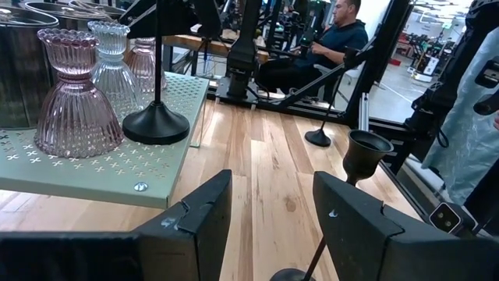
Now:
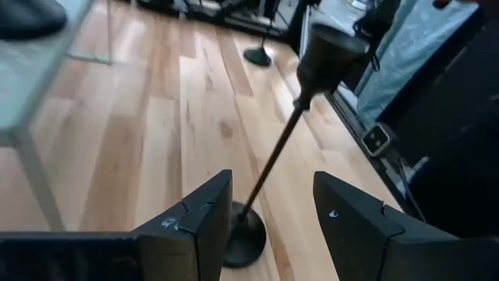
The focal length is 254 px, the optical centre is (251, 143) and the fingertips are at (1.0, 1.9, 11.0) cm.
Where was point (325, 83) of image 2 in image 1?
[365, 172]
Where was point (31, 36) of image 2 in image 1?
[172, 140]
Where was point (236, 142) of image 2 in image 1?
[299, 215]
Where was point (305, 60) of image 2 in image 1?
[347, 156]
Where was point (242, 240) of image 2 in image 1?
out of view
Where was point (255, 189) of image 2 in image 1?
[314, 258]
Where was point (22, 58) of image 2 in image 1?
[167, 154]
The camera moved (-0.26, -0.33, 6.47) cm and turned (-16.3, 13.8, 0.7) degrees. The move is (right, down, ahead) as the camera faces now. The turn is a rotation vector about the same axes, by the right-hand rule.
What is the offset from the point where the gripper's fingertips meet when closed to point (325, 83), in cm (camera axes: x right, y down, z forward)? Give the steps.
Match in image 1: (365, 172)
Lens distortion: small
With the camera's turn undone = (365, 172) rotated by (16.3, -13.8, -0.7) degrees = (298, 98)
Parallax in x = 298 - 325 = -27 px
Pixels from centre = 298 - 251 = 47 px
Depth = (focal length · move right - pixels from centre · move ahead) / parallax = (254 · (-0.26) - 47 · 6.47) / (-27) = (-66.04 - 304.09) / (-27) = -370.13 / (-27) = 13.7 cm
Right of the camera = (x - centre x) · depth / focal length = (325 - 251) · 13.7 / 254 = 4.0 cm
Down from the camera = (y - centre y) · depth / focal length = (83 - 143) · 13.7 / 254 = -3.2 cm
Offset = (right, down, depth) - fingertips = (4.0, -3.2, 13.7) - (1.0, 1.9, 11.0) = (3.0, -5.1, 2.7) cm
Would closing now pinch that exact spot? no
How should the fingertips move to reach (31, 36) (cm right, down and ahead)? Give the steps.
Match in image 1: (172, 140)
Lens distortion: small
With the camera's turn undone = (172, 140) rotated by (16.3, -13.8, -0.7) degrees = (91, 62)
Parallax in x = 91 - 31 = 60 px
Pixels from centre = 91 - 251 = -160 px
Depth = (focal length · move right - pixels from centre · move ahead) / parallax = (254 · (-0.26) - (-160) · 6.47) / 60 = (-66.04 - (-1035.2)) / 60 = 969.16 / 60 = 16.2 cm
Right of the camera ≈ -14.2 cm
Down from the camera ≈ -6.9 cm
Offset = (right, down, depth) - fingertips = (-14.2, -6.9, 16.2) - (1.0, 1.9, 11.0) = (-15.2, -8.8, 5.2) cm
Would closing now pinch that exact spot? no
